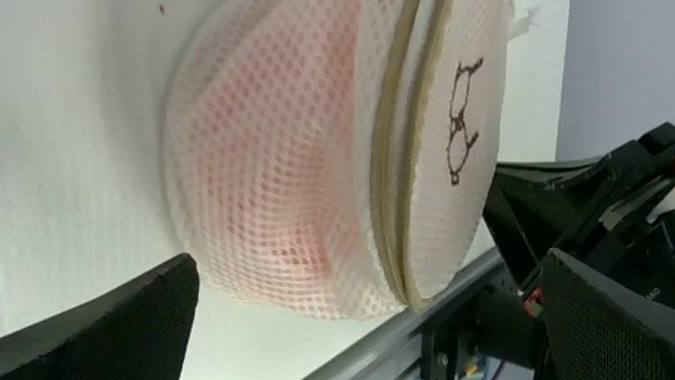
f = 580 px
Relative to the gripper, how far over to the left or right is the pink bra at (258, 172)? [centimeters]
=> The left-right offset of the pink bra at (258, 172) with respect to the end effector is 3.9 cm to the left.
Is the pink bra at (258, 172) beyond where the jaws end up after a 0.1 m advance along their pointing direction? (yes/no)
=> no
